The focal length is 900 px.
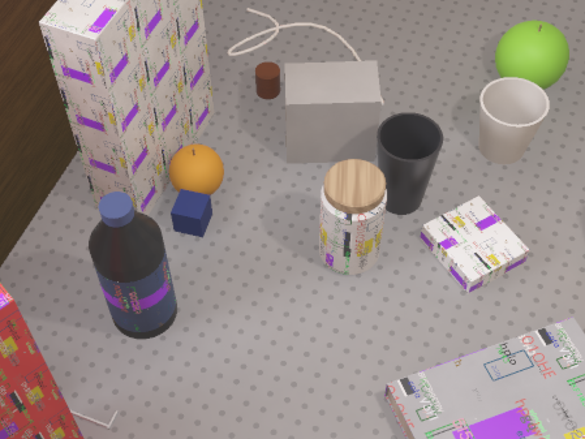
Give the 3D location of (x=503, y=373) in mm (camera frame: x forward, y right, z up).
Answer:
(859, 200, -147)

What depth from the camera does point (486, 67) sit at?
1.141 meters

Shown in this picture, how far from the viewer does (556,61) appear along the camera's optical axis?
1.061 m

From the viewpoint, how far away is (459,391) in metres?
0.848

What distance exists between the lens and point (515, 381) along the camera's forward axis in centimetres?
85.5

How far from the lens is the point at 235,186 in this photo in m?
1.031

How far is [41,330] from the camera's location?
91.9cm

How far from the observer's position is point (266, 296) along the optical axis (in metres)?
0.943

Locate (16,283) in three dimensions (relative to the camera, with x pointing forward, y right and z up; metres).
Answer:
(0.954, -0.299, -0.069)

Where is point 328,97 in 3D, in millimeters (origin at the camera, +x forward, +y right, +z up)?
(978, 39, 132)

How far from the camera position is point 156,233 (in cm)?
82.7

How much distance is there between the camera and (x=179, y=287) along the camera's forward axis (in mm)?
950
